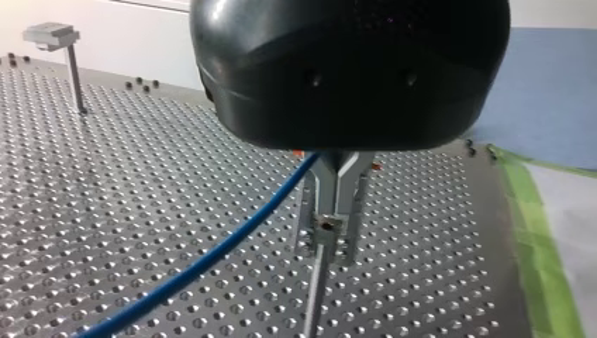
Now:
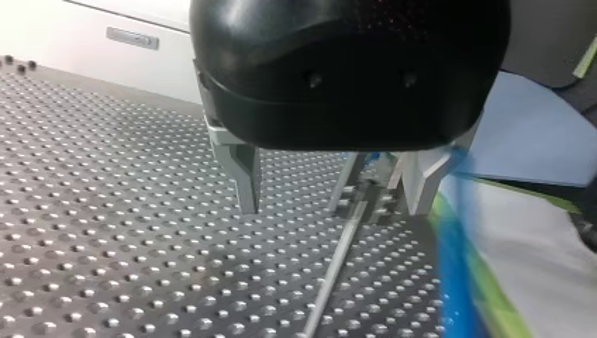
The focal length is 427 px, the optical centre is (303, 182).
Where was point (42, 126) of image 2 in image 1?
[151, 143]
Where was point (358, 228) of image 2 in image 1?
[321, 266]
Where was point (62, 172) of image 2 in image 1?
[154, 185]
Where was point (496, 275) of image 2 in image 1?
[574, 301]
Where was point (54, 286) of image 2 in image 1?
[119, 287]
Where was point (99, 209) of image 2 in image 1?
[172, 219]
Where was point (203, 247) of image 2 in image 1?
[247, 256]
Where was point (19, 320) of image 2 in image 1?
[87, 314]
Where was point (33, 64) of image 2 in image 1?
[159, 83]
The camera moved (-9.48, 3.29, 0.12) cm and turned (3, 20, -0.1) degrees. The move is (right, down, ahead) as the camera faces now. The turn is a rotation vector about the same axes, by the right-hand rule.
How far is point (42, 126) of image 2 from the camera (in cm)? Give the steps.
Match in image 1: (151, 143)
Lens distortion: small
With the camera's turn undone = (151, 143) rotated by (-3, -20, 0.1) degrees = (-49, 159)
Disparity in x = -49 - 42 = -91 px
Pixels from centre = -49 - 303 = -352 px
Depth = (focal length * move right - pixels from centre * move ahead) / disparity = (427 * (-9.48) - (-352) * 0.12) / (-91) = (-4047.96 - (-42.24)) / (-91) = -4005.72 / (-91) = 44.0 cm
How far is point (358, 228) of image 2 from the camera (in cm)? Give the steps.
Match in image 1: (321, 266)
Lens distortion: small
With the camera's turn undone = (321, 266) rotated by (-3, -20, 0.1) degrees = (167, 294)
Disparity in x = 167 - 358 = -191 px
Pixels from centre = 167 - 303 = -136 px
Depth = (focal length * move right - pixels from centre * move ahead) / disparity = (427 * (-9.48) - (-136) * 0.12) / (-191) = (-4047.96 - (-16.32)) / (-191) = -4031.64 / (-191) = 21.1 cm
